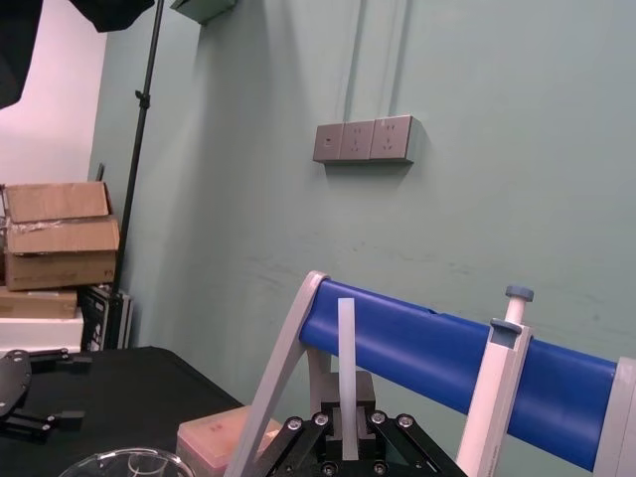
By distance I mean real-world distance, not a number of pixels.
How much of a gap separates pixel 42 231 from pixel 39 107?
1.061 metres

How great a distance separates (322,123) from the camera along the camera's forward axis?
3.236 ft

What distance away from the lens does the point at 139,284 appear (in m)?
1.700

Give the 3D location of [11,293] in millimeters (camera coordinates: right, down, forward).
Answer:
(-1228, 193, 1533)

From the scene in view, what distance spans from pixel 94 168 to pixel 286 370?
2430 mm

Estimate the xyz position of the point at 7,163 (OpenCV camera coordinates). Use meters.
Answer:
(-1.741, -0.451, 2.146)

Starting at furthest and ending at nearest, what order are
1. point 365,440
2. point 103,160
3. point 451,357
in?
point 103,160, point 451,357, point 365,440

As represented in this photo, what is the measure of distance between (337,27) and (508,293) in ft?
3.012

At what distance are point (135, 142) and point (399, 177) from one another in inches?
31.66

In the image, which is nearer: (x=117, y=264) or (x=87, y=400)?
(x=87, y=400)

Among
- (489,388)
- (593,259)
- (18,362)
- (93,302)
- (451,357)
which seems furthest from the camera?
(93,302)

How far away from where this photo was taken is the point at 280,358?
39.6cm

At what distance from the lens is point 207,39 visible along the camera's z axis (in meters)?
1.449

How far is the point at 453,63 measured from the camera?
2.468 feet

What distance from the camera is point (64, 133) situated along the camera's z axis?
2300 mm

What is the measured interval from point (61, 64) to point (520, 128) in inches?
100.87

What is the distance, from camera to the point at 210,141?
136.9 centimetres

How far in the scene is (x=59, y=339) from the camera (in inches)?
60.47

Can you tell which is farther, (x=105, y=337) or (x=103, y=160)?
(x=103, y=160)

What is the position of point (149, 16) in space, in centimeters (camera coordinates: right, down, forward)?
(-85.6, -113.5, 192.4)

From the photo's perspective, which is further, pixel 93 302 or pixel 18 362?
pixel 93 302

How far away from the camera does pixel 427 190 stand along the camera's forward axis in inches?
30.19

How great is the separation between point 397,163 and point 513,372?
2.018ft
